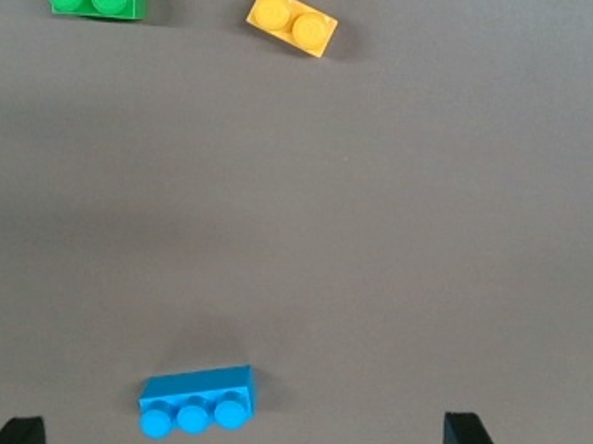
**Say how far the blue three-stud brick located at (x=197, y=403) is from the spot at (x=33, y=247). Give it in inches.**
7.7

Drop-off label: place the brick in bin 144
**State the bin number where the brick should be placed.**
Bin 144

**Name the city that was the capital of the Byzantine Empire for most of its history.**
Constantinople

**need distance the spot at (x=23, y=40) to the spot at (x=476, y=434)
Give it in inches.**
19.9

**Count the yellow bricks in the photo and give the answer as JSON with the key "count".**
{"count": 1}

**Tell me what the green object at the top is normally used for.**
It is a toy brick used for building things by joining it to other bricks.

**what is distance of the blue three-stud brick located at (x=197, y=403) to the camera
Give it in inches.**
22.8

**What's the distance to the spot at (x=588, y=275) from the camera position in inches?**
23.2

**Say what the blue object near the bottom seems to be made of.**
Shiny plastic

